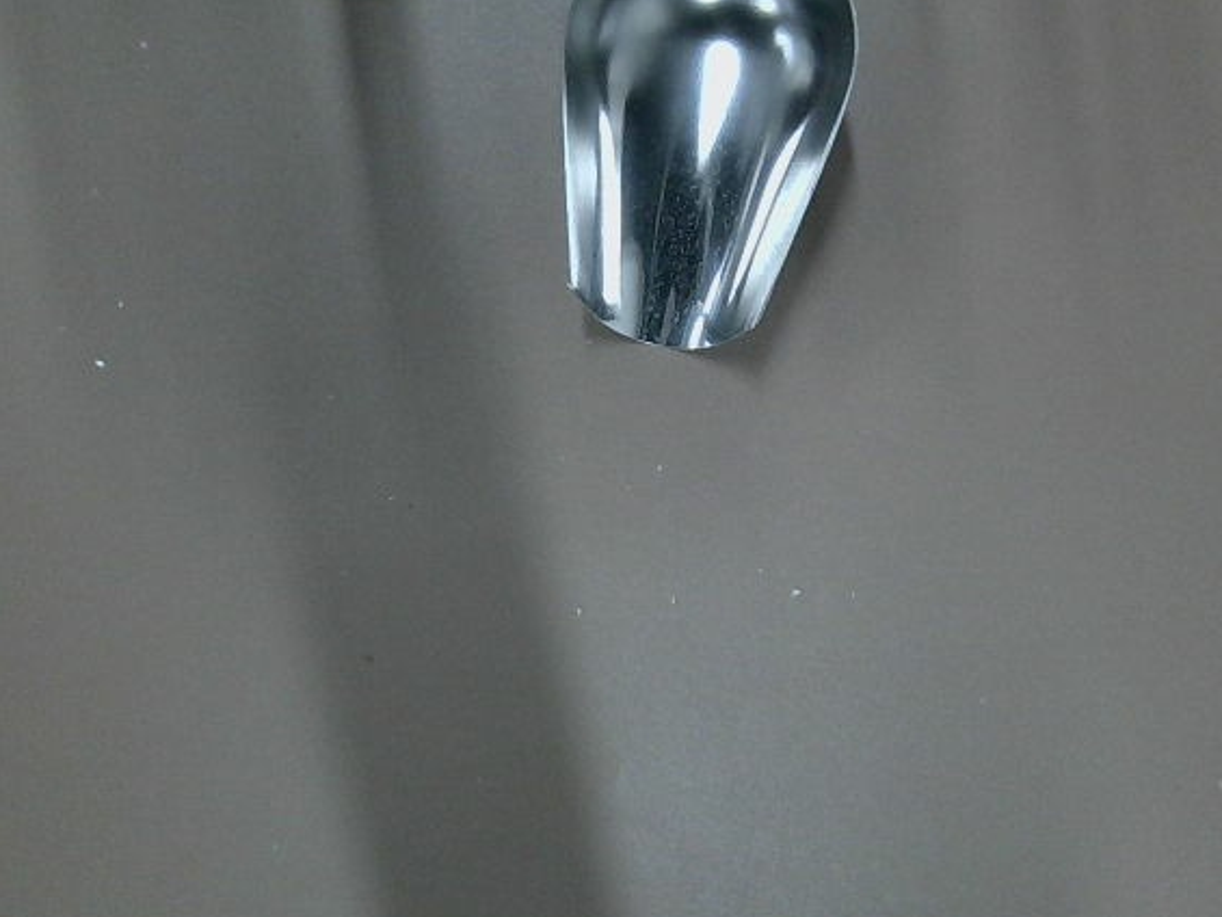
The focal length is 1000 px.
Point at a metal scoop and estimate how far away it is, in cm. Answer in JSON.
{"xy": [708, 52], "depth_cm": 33.9}
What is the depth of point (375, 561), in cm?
37.4
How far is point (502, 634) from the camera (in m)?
0.375
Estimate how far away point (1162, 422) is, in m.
0.370
